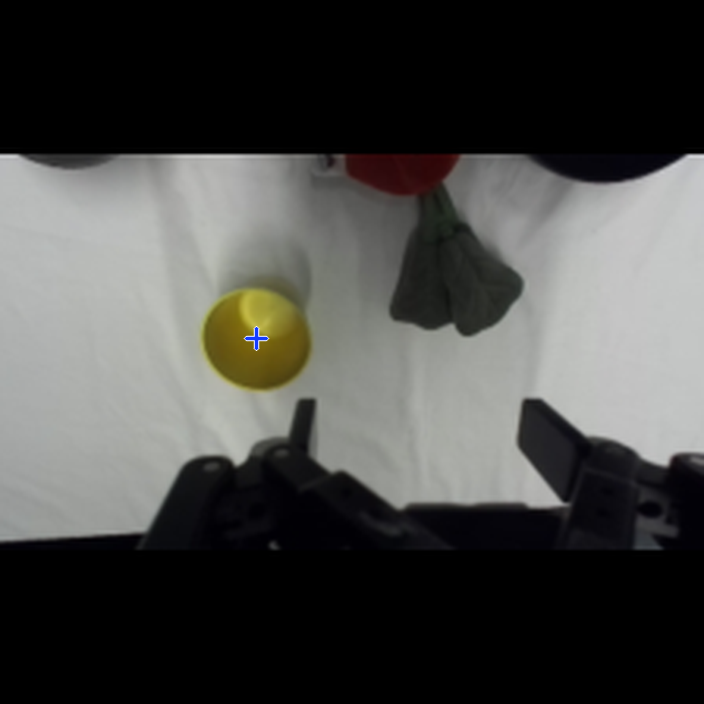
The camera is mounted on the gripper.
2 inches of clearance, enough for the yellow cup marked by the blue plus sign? no
